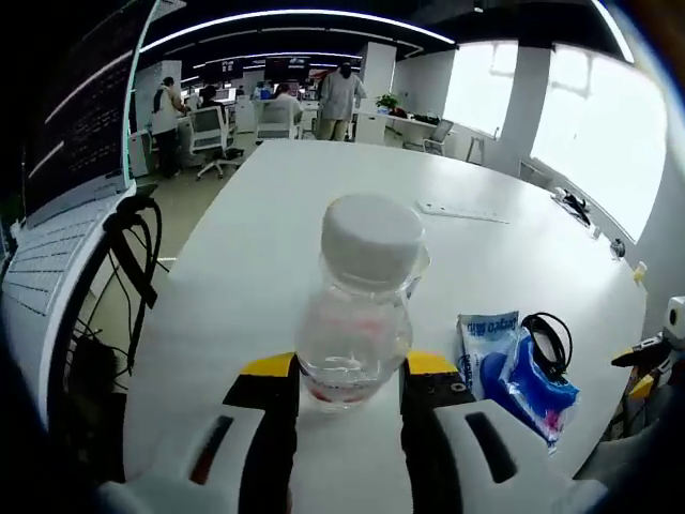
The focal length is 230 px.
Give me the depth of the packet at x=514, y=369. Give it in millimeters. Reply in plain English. Measured from the camera, the packet at x=514, y=369 is 159 millimeters away.
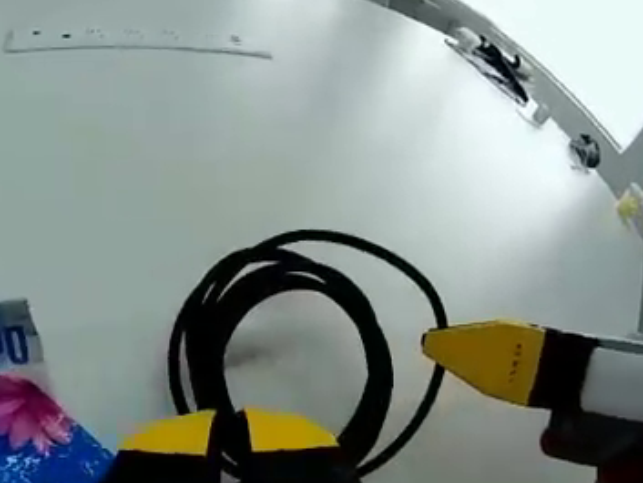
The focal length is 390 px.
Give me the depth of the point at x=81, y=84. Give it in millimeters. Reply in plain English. Measured from the camera, the point at x=81, y=84 is 239 millimeters away.
